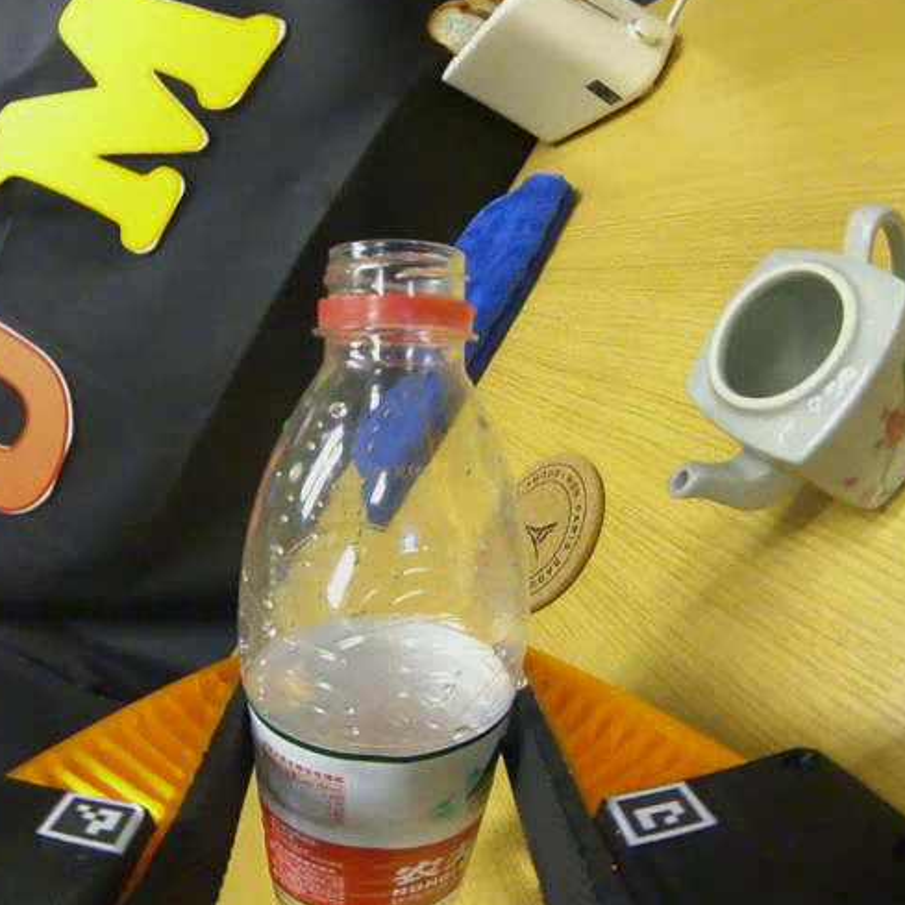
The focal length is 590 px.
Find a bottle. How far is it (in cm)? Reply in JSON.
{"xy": [384, 607], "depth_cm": 9.3}
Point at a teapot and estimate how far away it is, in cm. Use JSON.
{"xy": [828, 376], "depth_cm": 9.8}
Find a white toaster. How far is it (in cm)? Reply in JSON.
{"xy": [561, 45], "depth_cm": 36.7}
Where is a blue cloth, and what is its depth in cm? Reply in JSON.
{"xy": [509, 256], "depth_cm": 47.2}
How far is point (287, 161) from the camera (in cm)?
54.6
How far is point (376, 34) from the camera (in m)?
0.510
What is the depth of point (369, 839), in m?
0.091
